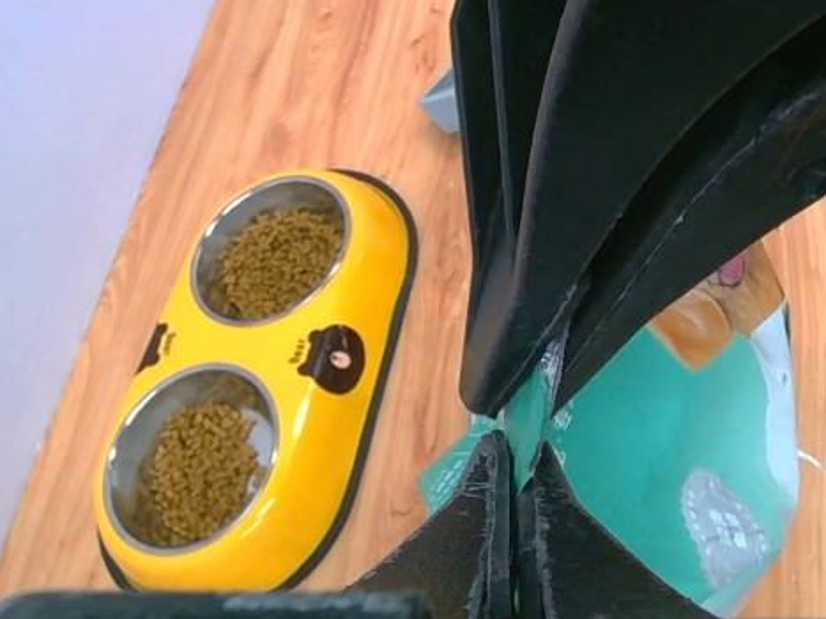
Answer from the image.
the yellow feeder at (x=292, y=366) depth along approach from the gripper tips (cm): 25.4
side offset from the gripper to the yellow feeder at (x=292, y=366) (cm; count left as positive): 16.1
